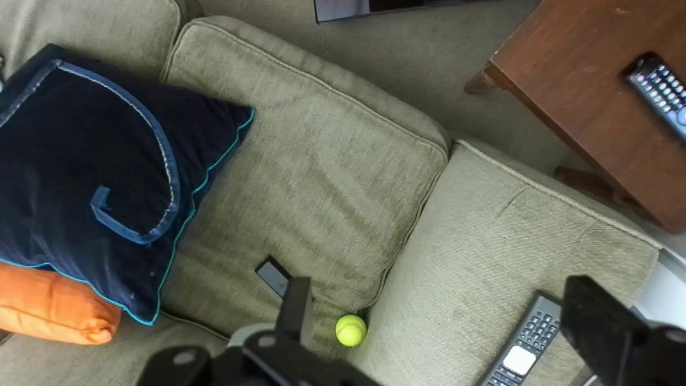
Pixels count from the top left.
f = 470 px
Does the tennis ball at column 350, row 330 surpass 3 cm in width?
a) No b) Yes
b
